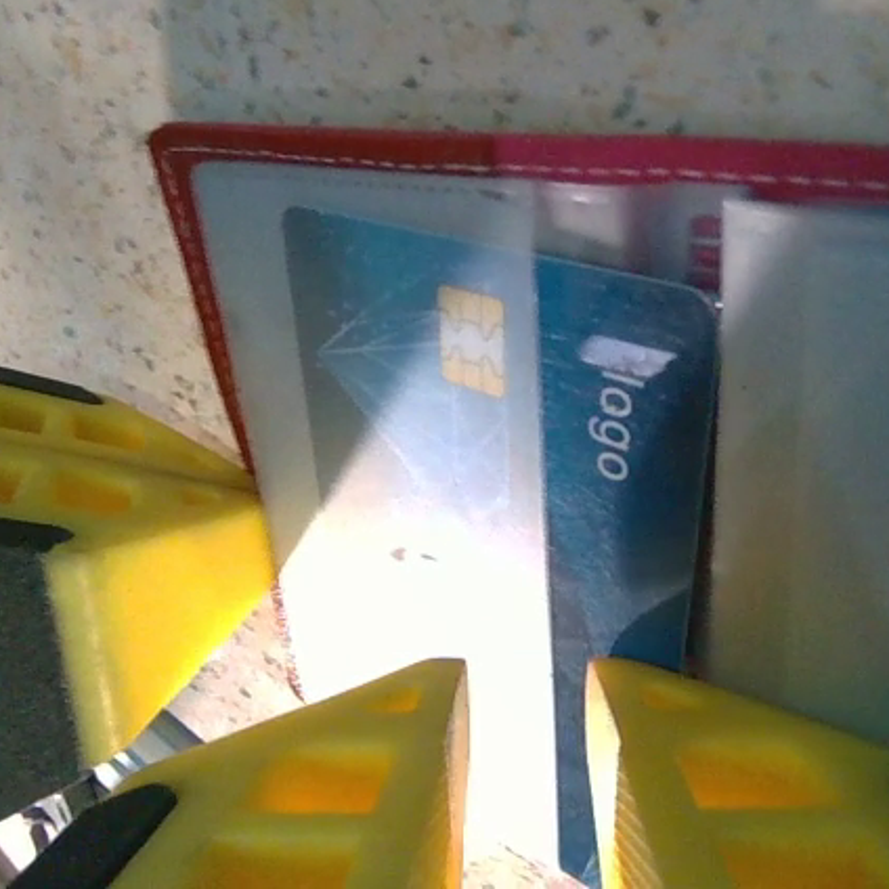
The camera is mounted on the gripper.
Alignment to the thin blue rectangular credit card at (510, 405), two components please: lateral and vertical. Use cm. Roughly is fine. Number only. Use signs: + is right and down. (+0, -3)
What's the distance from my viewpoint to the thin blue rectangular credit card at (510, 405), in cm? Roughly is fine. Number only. 9
